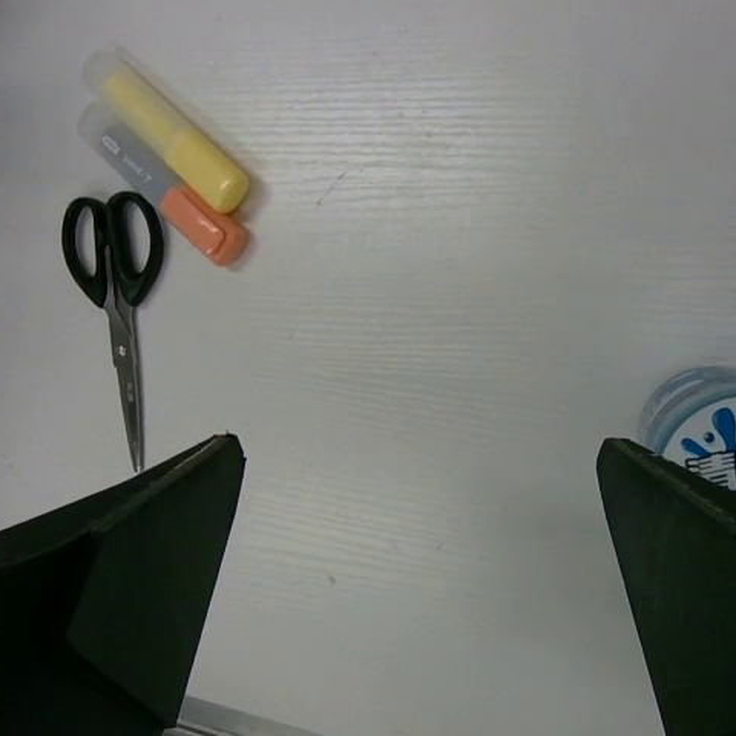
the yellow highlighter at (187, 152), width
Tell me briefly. A grasp on the yellow highlighter at (187, 152) requires a jaw opening of about 2.3 centimetres.
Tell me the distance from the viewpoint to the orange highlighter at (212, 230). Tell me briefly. From the lens, the orange highlighter at (212, 230) is about 30.2 centimetres away.
